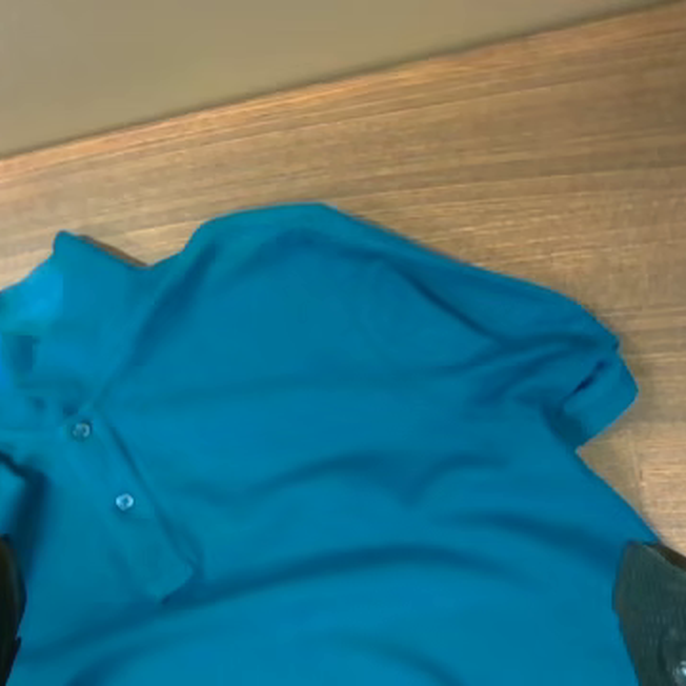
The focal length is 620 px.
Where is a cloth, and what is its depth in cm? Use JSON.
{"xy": [263, 425], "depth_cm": 40.1}
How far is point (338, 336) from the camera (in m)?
0.40
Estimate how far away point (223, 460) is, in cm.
40.2
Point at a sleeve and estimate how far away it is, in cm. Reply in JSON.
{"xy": [475, 330], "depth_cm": 37.5}
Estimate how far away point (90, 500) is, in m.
0.42
